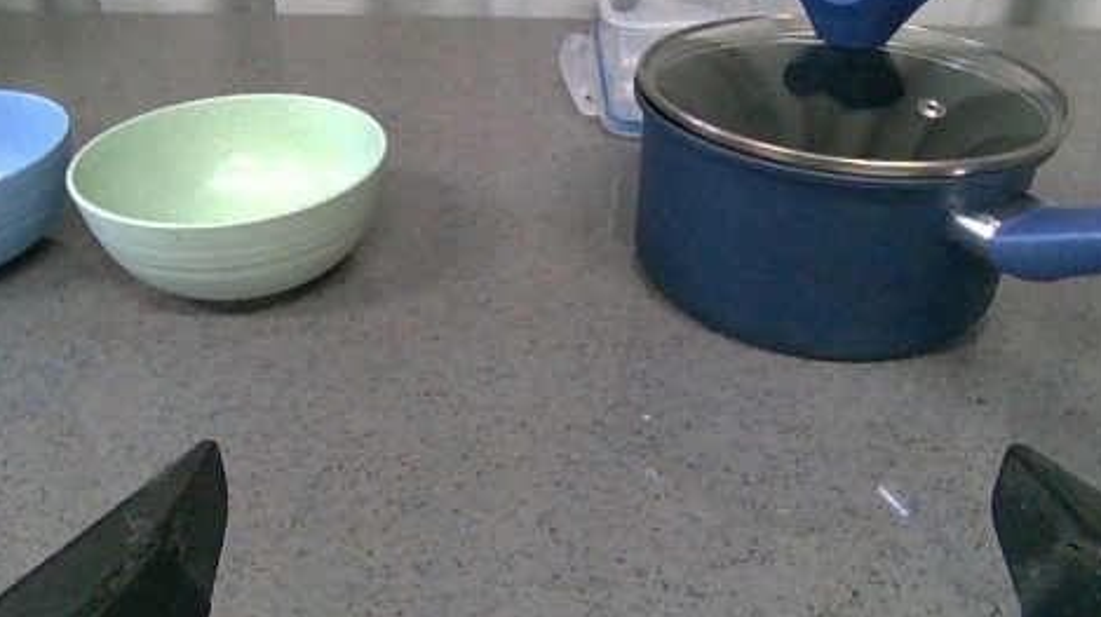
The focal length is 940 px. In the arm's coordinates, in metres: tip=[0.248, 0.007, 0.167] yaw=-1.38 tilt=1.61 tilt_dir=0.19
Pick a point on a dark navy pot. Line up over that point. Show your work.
Dark navy pot: at (843, 186)
Spot straight below the gripper: below the image
Error right in the image ≈ 0.102 m
Error up in the image ≈ 0.218 m
Image right, in the arm's axes = (cos(yaw), sin(yaw)) = (cos(-1.38), sin(-1.38)) = (0.190, -0.982)
Image up, in the arm's axes = (-sin(yaw), cos(yaw)) = (0.982, 0.190)
Move = error right * image right + error up * image up = 0.102 * (0.190, -0.982) + 0.218 * (0.982, 0.190) = (0.233, -0.059) m
Goal = tip + move = (0.248, 0.007) + (0.233, -0.059) = (0.481, -0.052) m
Distance to move = sqrt(0.233^2 + (-0.059)^2) = 0.240 m
Lined up already (within 0.02 m)? 0.240 >= 0.02, so no
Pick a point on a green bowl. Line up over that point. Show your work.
Green bowl: at (231, 188)
Spot straight below the gripper: below the image
Error right in the image ≈ -0.152 m
Error up in the image ≈ 0.345 m
Image right, in the arm's axes = (cos(yaw), sin(yaw)) = (cos(-1.38), sin(-1.38)) = (0.190, -0.982)
Image up, in the arm's axes = (-sin(yaw), cos(yaw)) = (0.982, 0.190)
Move = error right * image right + error up * image up = -0.152 * (0.190, -0.982) + 0.345 * (0.982, 0.190) = (0.310, 0.215) m
Goal = tip + move = (0.248, 0.007) + (0.310, 0.215) = (0.558, 0.222) m
Distance to move = sqrt(0.310^2 + 0.215^2) = 0.377 m
Lined up already (within 0.02 m)? 0.377 >= 0.02, so no
